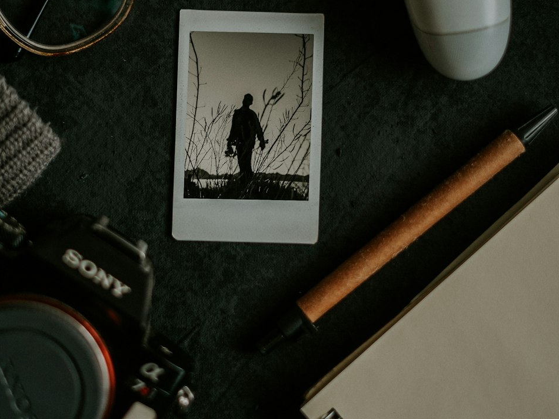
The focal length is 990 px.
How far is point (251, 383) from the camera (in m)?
0.37
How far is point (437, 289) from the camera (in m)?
0.36
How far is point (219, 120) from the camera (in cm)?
37.1
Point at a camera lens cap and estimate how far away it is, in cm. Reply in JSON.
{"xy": [22, 384], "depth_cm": 32.0}
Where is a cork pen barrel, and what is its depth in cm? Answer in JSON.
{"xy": [411, 225], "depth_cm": 36.1}
